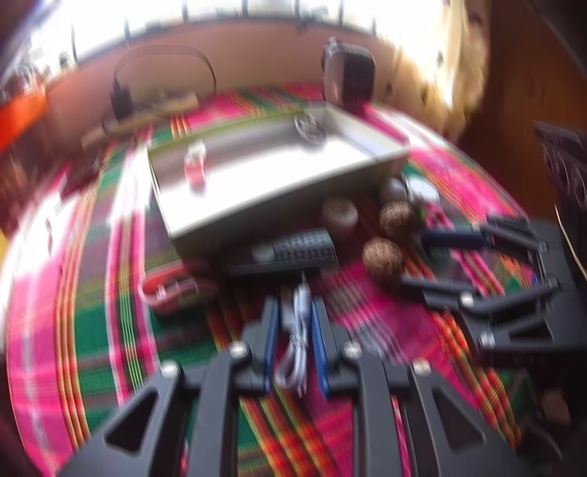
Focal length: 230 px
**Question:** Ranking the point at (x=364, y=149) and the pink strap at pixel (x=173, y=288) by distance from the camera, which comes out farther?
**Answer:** point at (x=364, y=149)

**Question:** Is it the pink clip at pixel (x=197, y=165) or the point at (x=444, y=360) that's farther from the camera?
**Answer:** pink clip at pixel (x=197, y=165)

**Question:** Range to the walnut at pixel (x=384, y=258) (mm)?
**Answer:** 131

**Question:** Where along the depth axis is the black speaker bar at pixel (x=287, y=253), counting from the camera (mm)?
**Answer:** 129

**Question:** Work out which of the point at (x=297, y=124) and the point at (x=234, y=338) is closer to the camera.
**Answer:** point at (x=234, y=338)

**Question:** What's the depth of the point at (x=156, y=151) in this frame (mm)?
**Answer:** 188

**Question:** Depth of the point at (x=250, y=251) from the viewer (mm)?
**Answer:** 128

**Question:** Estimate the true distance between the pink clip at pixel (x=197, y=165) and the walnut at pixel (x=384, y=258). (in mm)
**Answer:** 175

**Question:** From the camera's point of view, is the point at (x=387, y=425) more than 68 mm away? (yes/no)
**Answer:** No.

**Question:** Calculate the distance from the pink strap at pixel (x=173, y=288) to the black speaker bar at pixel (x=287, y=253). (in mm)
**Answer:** 72

